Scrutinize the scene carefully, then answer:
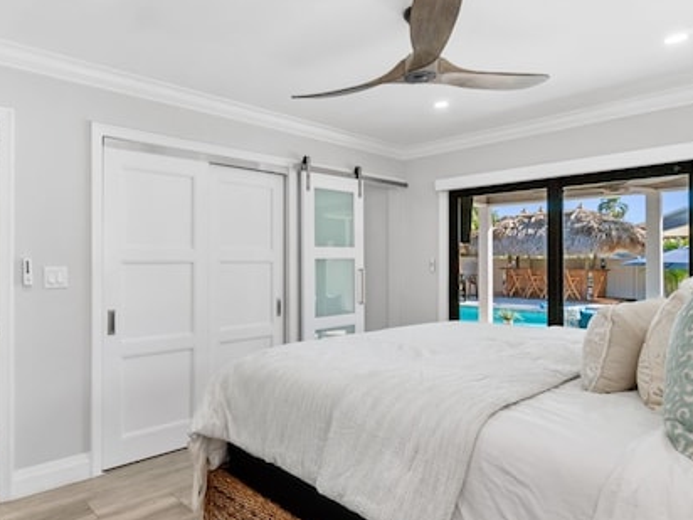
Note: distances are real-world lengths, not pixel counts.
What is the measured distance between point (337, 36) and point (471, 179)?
96.4 inches

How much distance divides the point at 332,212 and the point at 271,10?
7.56 ft

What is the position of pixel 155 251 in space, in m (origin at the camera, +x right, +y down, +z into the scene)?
(-1.31, -0.06, 3.08)

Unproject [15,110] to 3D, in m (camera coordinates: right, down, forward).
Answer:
(-1.88, -0.85, 2.43)

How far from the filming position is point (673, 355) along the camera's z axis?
4.16 feet

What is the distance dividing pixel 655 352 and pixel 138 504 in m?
2.46

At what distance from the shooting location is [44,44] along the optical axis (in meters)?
2.39

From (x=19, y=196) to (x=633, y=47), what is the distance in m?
3.53

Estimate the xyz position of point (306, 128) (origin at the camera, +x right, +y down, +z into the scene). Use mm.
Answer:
(-369, -1139, 4108)

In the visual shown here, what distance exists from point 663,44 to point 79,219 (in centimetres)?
346

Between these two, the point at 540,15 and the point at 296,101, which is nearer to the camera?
the point at 540,15

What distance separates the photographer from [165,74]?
9.52 feet

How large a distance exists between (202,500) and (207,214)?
201cm

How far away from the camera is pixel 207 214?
3402 mm

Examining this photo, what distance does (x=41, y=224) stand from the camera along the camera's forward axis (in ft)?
8.29

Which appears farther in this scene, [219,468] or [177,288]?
[177,288]

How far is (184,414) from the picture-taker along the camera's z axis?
327 centimetres

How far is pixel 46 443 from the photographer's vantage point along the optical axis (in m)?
2.54

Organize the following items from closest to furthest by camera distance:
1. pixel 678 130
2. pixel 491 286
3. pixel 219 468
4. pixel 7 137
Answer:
pixel 219 468, pixel 7 137, pixel 678 130, pixel 491 286

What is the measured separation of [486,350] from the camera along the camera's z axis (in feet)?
7.25

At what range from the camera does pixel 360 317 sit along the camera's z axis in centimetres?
467

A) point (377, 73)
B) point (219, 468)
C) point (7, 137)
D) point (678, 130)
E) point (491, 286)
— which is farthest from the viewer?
point (491, 286)

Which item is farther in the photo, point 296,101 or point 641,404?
point 296,101
